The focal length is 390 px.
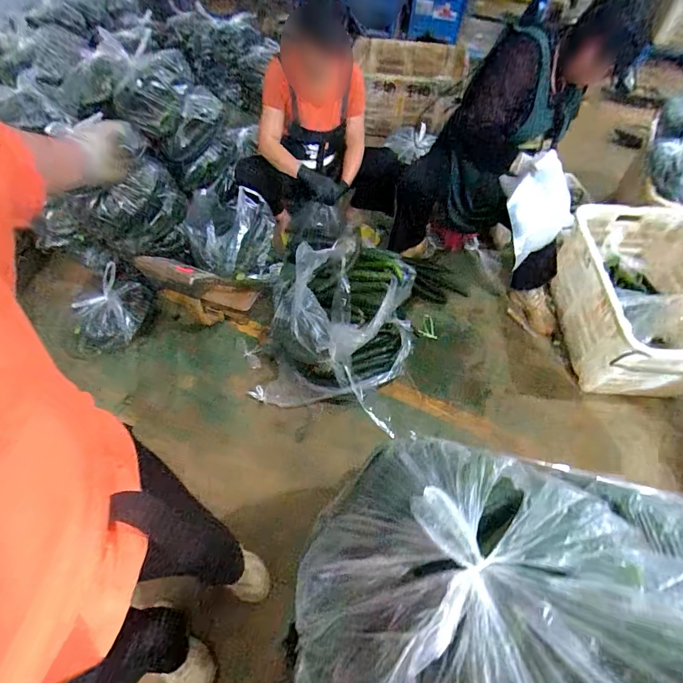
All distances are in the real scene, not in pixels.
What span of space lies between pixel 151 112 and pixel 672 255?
194.8 centimetres

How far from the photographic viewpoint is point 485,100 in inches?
57.96

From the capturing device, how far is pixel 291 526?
116.6 centimetres

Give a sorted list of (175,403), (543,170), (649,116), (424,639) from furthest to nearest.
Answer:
(649,116), (175,403), (543,170), (424,639)

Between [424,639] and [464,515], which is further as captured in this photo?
[464,515]

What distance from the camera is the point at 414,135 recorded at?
197.9 centimetres

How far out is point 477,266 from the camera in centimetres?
174.0

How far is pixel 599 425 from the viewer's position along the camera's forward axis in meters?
1.397

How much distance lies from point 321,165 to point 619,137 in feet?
5.907

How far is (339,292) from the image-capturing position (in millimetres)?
1345

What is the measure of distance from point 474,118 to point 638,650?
174.4 cm

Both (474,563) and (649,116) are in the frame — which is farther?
(649,116)

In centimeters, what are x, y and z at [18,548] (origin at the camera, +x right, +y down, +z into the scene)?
(-18.2, 11.6, 21.7)

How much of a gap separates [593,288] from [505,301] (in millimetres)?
343

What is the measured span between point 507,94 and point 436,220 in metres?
0.514

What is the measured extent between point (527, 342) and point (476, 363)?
21.9 centimetres

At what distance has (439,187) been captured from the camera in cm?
163.7

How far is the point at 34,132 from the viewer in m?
1.368

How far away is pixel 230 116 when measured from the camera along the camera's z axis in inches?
93.94

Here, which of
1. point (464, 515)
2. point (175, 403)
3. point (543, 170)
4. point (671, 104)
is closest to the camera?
point (464, 515)

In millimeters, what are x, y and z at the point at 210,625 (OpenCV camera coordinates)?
(-345, 749, 1016)

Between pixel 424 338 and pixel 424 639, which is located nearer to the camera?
pixel 424 639

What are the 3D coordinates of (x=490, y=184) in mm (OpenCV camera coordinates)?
(590, -623, 1529)
